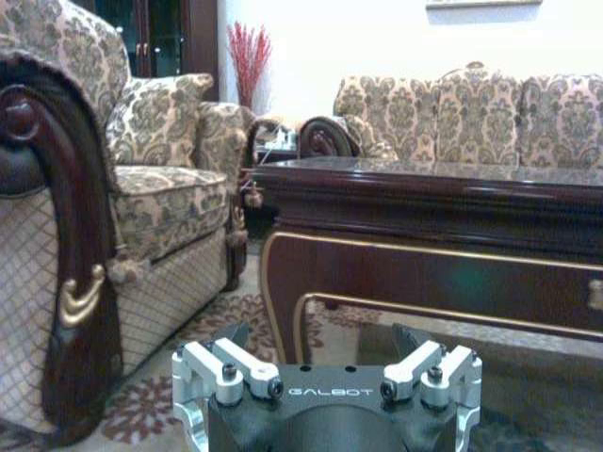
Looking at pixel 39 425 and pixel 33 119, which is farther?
pixel 39 425

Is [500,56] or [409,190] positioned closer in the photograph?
[409,190]

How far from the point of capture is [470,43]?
2402 millimetres

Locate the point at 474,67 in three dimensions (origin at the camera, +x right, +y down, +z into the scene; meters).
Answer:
(1.279, -0.902, 2.285)

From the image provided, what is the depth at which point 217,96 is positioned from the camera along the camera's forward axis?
2920 millimetres

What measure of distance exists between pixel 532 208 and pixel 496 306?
15.2 centimetres

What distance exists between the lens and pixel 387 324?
130.1 centimetres

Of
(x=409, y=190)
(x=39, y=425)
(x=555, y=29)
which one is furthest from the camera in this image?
(x=555, y=29)

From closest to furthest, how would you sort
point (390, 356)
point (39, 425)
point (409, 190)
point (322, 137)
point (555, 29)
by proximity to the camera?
point (409, 190), point (39, 425), point (390, 356), point (322, 137), point (555, 29)

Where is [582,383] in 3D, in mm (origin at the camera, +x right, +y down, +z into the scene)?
(932, 393, 1015)

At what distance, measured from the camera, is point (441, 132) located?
221.6 cm

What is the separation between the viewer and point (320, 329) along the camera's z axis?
1.251 m

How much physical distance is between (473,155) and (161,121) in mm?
1922

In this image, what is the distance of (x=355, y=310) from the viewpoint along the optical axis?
1402 millimetres

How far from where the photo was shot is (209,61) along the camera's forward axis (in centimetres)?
278.5

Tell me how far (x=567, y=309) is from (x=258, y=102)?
105.16 inches

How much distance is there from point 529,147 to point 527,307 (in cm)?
193.9

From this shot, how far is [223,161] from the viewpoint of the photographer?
137.9cm

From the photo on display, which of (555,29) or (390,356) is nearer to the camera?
(390,356)

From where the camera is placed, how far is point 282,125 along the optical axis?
2.229 meters

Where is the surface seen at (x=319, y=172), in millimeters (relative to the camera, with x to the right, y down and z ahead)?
(31, -80, 596)

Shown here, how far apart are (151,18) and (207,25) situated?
1.487 feet

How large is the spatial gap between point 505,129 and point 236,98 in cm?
223.8
